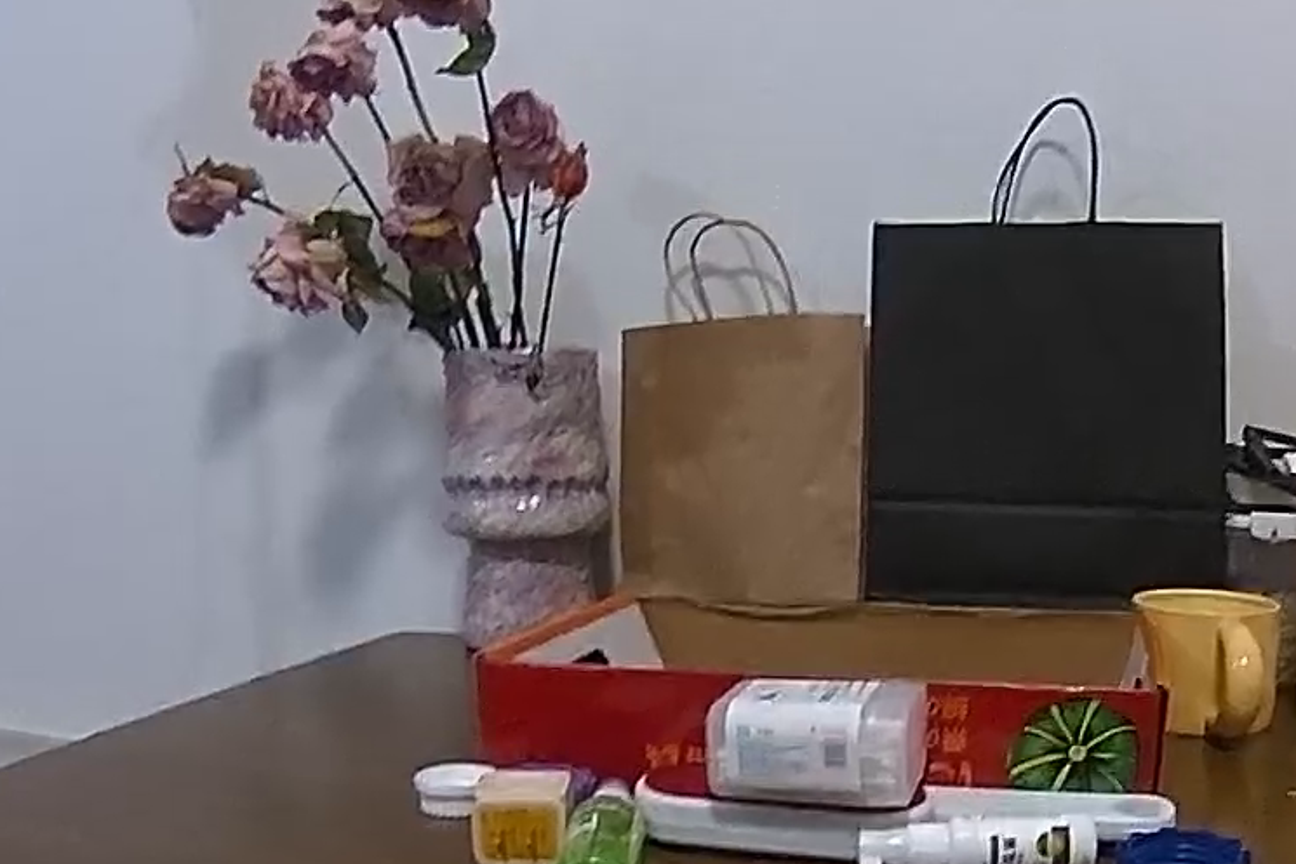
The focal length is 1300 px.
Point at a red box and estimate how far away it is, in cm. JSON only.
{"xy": [613, 684], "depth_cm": 60.0}
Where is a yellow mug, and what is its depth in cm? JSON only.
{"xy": [1211, 644], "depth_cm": 71.6}
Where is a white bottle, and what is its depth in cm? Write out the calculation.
Pixel: (980, 847)
Opposite edges: (860, 855), (1096, 851)
Span in the image = sqrt((1096 - 860)^2 + (855 - 851)^2) = 236 px
Physical span: about 9.6 cm
Depth = focal length * physical span / span in the image = 1300 * 9.6 / 236 = 52.9 cm
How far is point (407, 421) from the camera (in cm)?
112.7
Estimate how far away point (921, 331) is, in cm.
88.1
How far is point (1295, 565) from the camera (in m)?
0.813
